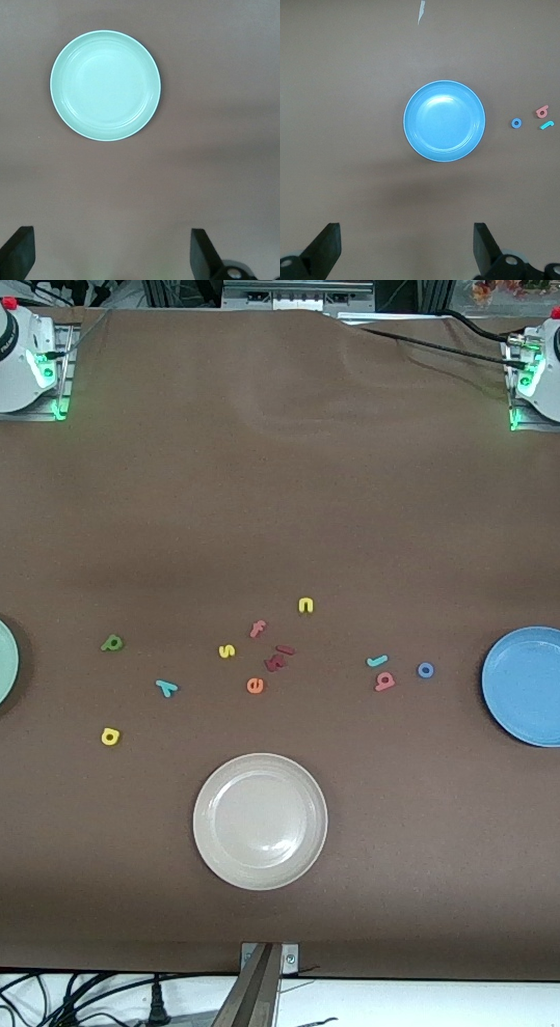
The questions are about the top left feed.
**Question:** Is the green plate at [105, 85]'s width under 30 cm?
**Answer:** Yes.

**Question:** Camera distance of the green plate at [105, 85]?
**Answer:** 49.8 cm.

